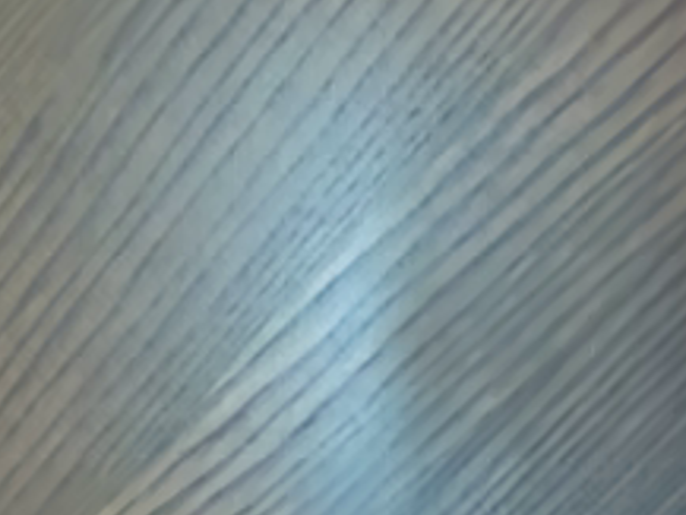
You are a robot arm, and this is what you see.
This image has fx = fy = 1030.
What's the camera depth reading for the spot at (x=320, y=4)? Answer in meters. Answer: 0.358 m
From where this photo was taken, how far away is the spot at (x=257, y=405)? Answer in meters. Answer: 0.364 m
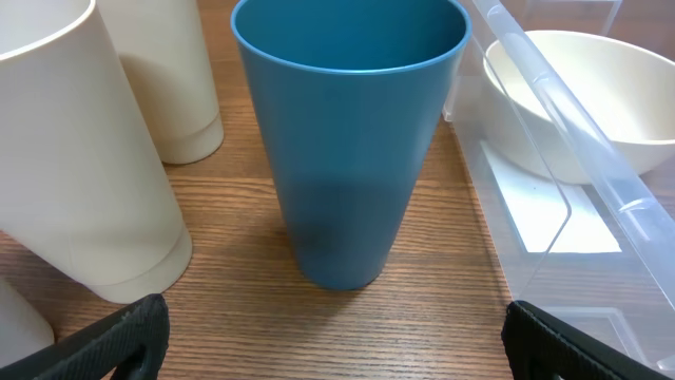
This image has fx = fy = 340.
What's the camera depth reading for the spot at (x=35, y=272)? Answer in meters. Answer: 0.238 m
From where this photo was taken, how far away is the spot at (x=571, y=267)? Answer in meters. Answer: 0.170 m
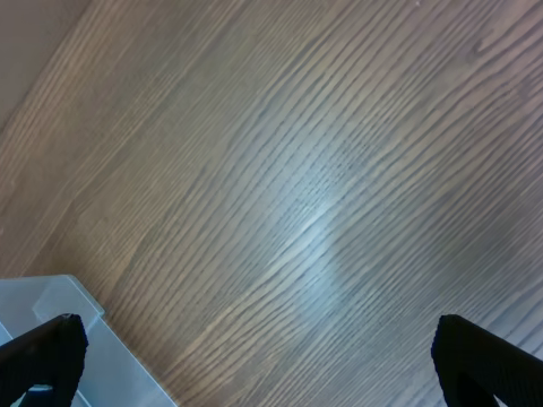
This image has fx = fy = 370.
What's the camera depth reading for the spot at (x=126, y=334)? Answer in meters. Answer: 0.409 m
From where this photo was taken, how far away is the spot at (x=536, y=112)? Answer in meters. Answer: 0.310 m
